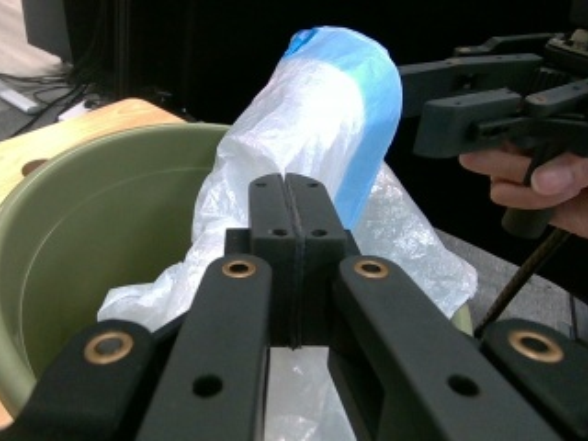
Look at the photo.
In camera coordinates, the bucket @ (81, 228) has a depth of twenty-two centimetres.
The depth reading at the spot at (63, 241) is twenty centimetres.
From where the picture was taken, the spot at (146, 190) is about twenty-five centimetres away.
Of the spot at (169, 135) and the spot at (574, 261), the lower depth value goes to the spot at (169, 135).
